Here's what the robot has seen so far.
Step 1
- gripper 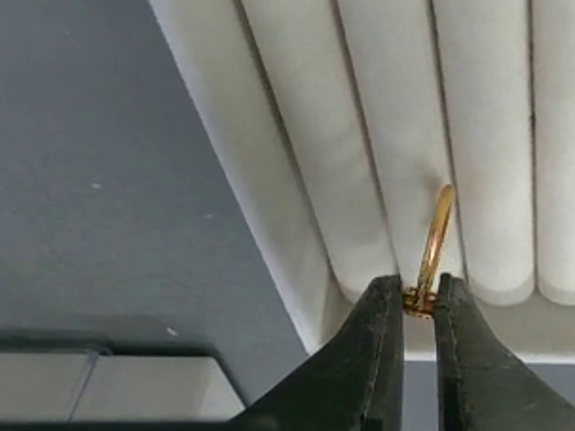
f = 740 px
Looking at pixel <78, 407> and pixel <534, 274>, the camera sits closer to pixel <534, 274>.
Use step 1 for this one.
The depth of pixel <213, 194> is 18.2 cm.
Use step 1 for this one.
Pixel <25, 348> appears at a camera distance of 25.9 cm.
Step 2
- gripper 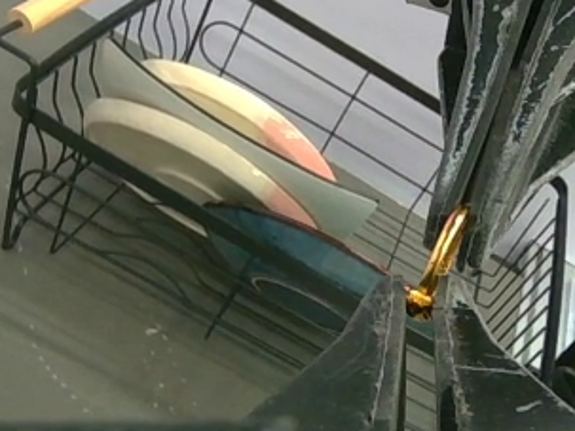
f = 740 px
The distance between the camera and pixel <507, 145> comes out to 13.7 cm.
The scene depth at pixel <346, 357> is 10.2 cm.
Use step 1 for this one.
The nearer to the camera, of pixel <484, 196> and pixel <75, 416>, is pixel <484, 196>.
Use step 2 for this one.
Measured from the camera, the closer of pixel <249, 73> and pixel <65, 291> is pixel <65, 291>.
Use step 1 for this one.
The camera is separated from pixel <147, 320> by 23.2 cm.
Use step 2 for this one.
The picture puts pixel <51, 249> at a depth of 63.3 cm.
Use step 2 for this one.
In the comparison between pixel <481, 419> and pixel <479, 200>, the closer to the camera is pixel <481, 419>.
